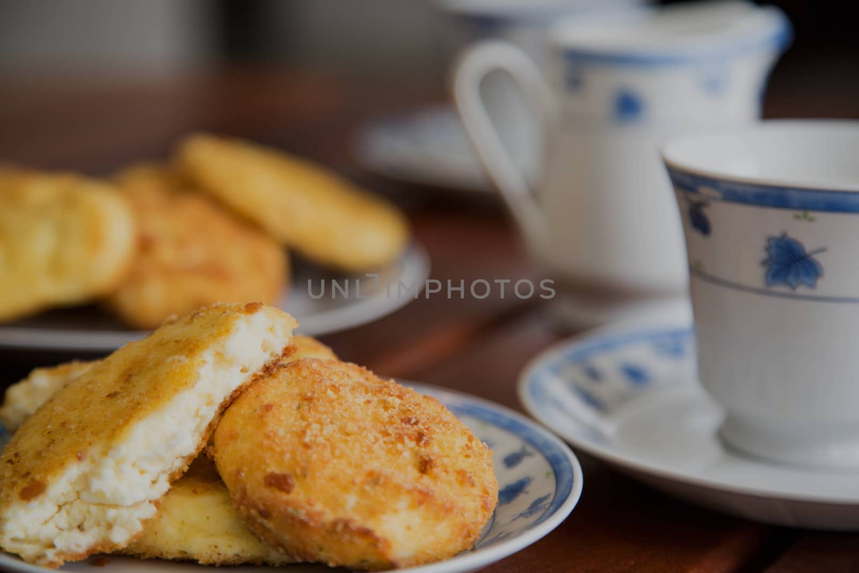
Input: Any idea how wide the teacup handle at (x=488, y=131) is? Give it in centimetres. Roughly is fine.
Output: 3 centimetres
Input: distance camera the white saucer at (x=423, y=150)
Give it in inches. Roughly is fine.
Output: 26 inches
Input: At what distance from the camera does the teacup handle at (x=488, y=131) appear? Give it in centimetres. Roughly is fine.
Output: 52 centimetres
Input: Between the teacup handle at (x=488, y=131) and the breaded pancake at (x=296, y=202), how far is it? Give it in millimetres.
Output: 72 millimetres
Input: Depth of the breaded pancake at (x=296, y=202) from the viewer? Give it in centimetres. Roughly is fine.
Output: 52 centimetres
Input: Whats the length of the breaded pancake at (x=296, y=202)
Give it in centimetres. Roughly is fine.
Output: 9 centimetres
